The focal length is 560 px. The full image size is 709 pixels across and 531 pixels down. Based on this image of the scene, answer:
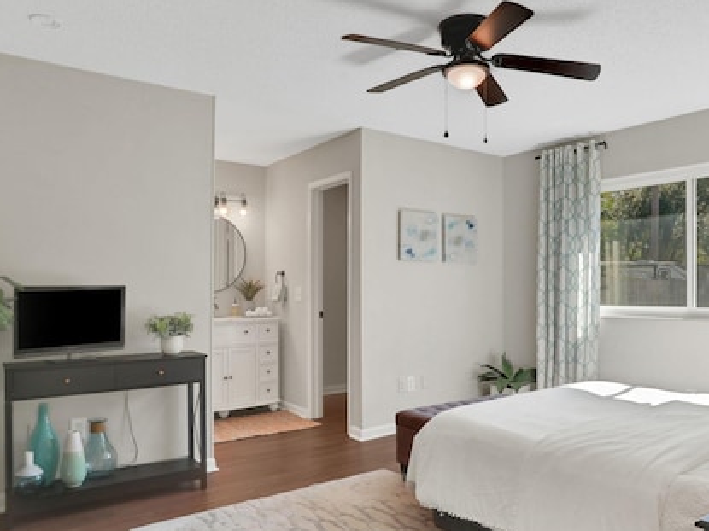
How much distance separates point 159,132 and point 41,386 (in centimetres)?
174

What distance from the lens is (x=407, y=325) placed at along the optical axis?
4931 mm

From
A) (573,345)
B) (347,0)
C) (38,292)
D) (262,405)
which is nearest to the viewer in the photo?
(347,0)

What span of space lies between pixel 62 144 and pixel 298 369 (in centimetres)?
292

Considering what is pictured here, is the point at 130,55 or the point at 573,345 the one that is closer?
the point at 130,55

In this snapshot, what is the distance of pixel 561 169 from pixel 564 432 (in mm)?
3136

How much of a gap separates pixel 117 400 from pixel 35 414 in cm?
44

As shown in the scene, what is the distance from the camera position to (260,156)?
5795 millimetres

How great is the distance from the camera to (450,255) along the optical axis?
5.24 m

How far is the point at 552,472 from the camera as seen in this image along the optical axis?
219cm

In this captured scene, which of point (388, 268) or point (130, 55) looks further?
point (388, 268)

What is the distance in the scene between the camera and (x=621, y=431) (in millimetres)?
2450

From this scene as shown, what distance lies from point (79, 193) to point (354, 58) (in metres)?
1.86

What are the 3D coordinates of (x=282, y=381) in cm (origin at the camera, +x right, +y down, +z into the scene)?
(-73, 121, 580)

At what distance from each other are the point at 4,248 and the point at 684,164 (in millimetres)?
4697

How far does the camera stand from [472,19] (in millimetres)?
2688

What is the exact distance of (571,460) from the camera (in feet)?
7.13

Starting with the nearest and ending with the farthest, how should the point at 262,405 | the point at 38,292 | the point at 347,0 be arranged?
1. the point at 347,0
2. the point at 38,292
3. the point at 262,405

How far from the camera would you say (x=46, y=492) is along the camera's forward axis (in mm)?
3141

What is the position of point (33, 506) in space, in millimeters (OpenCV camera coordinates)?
(-1715, 1298, 3084)

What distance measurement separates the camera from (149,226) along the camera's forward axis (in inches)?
149

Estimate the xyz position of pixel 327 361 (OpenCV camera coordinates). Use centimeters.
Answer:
(-32, 116, 674)

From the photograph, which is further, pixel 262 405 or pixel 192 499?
pixel 262 405
